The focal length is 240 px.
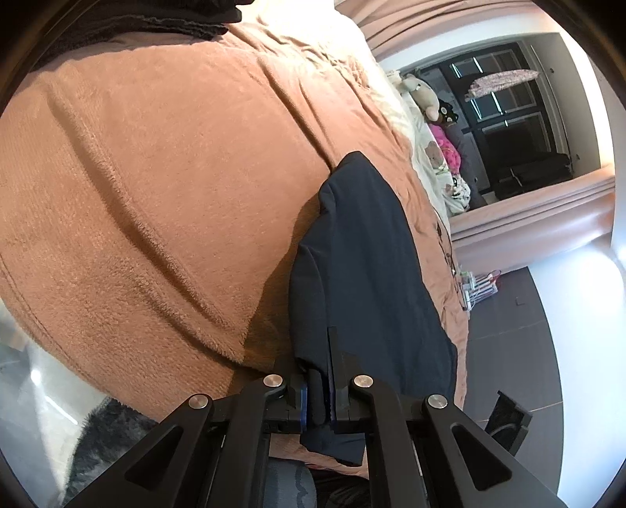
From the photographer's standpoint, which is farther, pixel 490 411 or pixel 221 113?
pixel 490 411

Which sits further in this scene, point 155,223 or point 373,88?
point 373,88

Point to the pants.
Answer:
(372, 266)

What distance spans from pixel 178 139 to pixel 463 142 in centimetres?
198.7

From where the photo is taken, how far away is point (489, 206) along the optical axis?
1.390 m

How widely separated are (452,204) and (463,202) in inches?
4.09

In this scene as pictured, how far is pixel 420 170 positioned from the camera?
3.454 ft

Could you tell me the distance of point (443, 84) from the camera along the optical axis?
1499 millimetres

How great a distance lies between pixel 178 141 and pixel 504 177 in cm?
282.5

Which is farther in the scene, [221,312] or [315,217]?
[315,217]

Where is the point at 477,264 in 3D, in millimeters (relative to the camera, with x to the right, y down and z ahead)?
(1331, -53, 1658)

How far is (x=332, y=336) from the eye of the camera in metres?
0.103

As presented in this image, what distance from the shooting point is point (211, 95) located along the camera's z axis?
0.505 ft

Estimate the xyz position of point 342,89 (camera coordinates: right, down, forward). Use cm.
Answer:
(7.1, -44.3, 46.7)

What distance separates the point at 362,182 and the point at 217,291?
0.615 feet

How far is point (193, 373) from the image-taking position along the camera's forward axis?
0.332 ft

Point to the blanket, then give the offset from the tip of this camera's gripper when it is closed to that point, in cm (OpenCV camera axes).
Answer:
(156, 195), offset (-8.5, -7.6, -2.4)

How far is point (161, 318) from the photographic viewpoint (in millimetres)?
96

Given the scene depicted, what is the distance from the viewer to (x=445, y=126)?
1.392m
